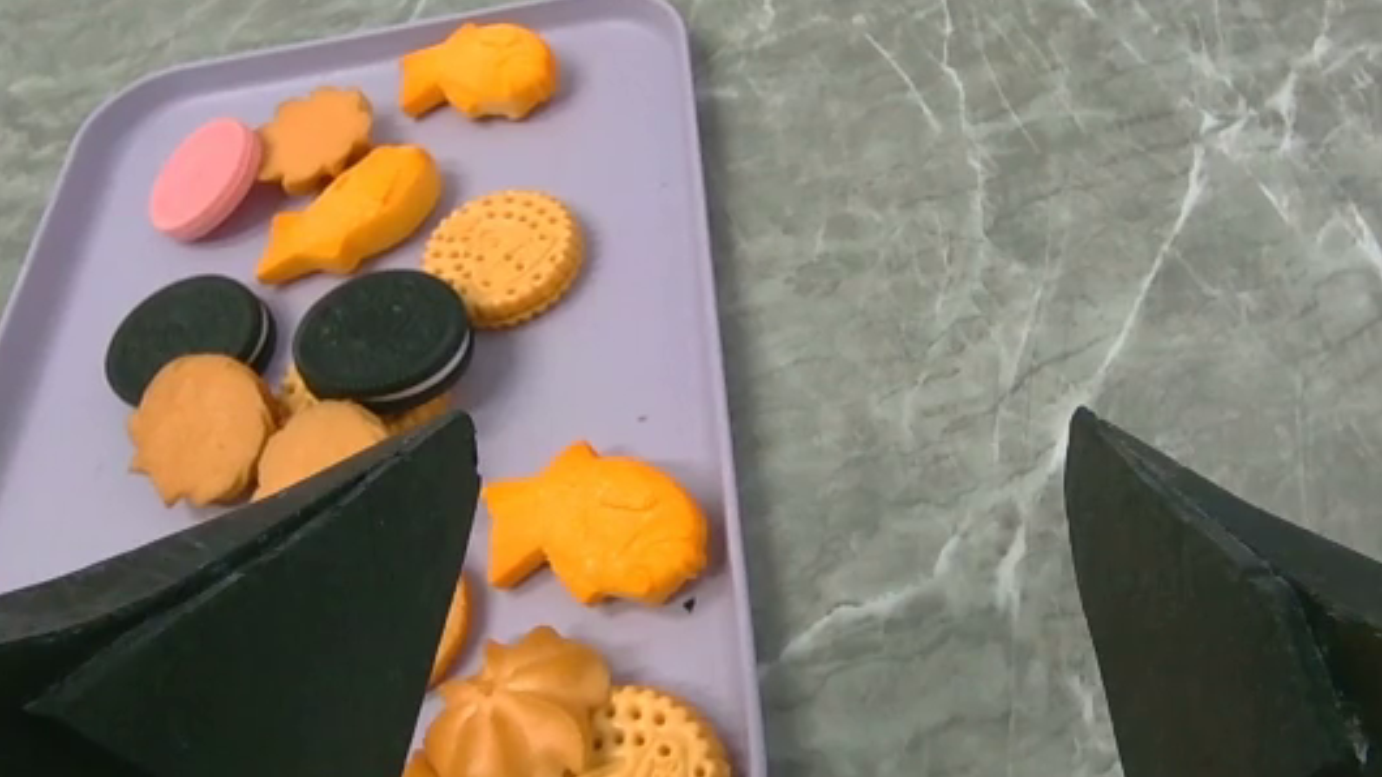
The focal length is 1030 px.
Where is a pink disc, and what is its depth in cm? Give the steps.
Pixel: (209, 175)
Endpoints: (169, 233), (243, 122)
Span in the image = √((243 - 169)² + (233 - 122)²) = 133 px
Actual span ≈ 4.3 cm
Distance from the camera = focal length · actual span / span in the image = 1030 · 4.3 / 133 = 33.3 cm
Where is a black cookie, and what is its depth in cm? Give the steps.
Pixel: (209, 314)
Endpoints: (106, 357), (269, 311)
Span in the image = √((269 - 106)² + (357 - 311)²) = 169 px
Actual span ≈ 4.9 cm
Distance from the camera = focal length · actual span / span in the image = 1030 · 4.9 / 169 = 29.9 cm
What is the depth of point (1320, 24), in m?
0.344
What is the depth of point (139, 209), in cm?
34.9
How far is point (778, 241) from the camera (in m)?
0.315
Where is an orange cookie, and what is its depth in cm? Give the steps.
Pixel: (202, 423)
Endpoints: (200, 355), (200, 504)
Span in the image = 504 - 355 = 149 px
Actual span ≈ 4.2 cm
Distance from the camera = focal length · actual span / span in the image = 1030 · 4.2 / 149 = 29.0 cm
